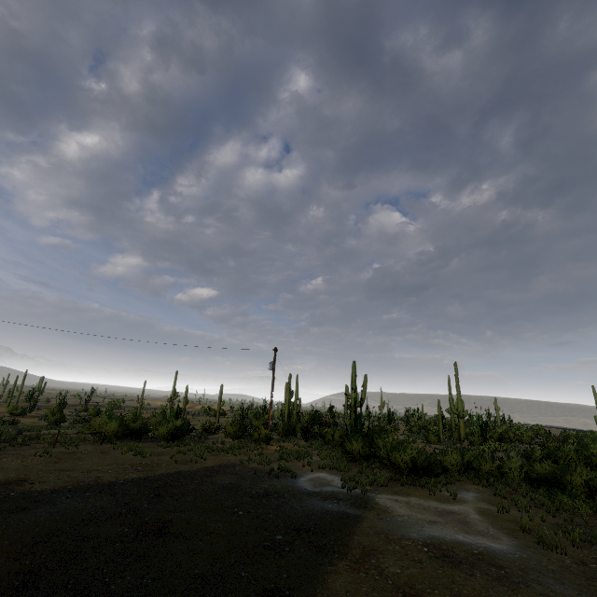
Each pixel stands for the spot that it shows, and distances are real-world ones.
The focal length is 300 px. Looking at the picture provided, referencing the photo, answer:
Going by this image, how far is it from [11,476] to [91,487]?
350 centimetres

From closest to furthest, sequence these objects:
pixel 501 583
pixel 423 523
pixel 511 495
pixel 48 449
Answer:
pixel 501 583 < pixel 423 523 < pixel 511 495 < pixel 48 449

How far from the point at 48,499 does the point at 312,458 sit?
49.3 ft

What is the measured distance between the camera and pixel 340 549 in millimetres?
7742

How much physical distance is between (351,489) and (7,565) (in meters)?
11.3

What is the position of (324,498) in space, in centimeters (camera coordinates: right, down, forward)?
(103, 805, 1202)

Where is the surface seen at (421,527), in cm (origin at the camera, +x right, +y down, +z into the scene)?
(402, 750, 978)

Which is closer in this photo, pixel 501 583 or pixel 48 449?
pixel 501 583

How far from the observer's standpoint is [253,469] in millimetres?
16312

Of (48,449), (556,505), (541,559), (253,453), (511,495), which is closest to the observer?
(541,559)

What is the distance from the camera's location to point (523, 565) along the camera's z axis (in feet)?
24.9

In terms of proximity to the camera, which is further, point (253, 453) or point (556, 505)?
point (253, 453)

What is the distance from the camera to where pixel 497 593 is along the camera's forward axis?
618 centimetres

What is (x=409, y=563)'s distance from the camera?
23.9ft

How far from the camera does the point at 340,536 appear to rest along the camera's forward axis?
8.55m

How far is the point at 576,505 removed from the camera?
12.8 metres

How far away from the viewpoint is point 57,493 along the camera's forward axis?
9875mm

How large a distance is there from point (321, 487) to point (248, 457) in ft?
19.8

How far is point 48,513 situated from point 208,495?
4762 mm

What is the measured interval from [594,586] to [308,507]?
7.59 meters

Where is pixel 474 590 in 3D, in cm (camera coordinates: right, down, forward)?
(370, 615, 628)

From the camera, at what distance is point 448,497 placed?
540 inches

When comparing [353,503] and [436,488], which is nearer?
[353,503]
